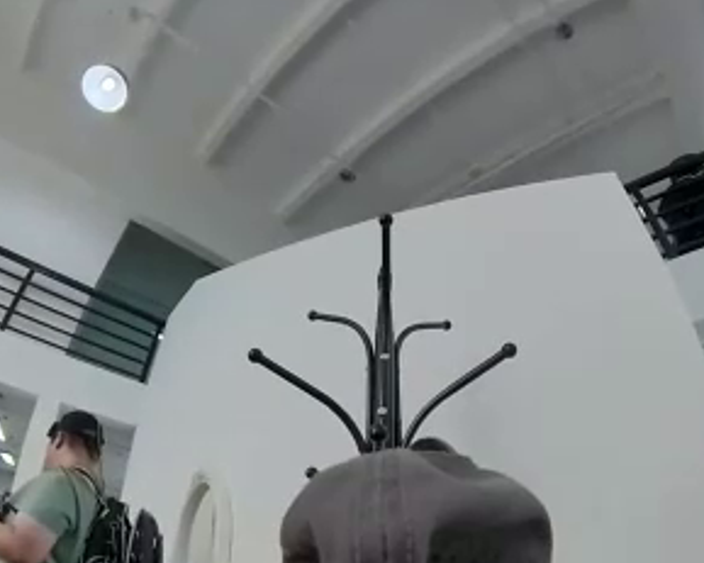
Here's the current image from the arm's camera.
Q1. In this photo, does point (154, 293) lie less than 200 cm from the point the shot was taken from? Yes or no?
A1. No

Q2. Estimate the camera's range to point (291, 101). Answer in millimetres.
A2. 5054 mm from the camera.

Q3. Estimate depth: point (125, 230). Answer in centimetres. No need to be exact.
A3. Estimated at 484 cm.

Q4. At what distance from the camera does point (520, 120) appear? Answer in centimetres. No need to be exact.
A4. It's about 447 cm away.

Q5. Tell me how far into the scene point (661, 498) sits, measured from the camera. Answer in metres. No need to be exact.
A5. 0.36 m or so.

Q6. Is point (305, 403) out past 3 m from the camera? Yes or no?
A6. No

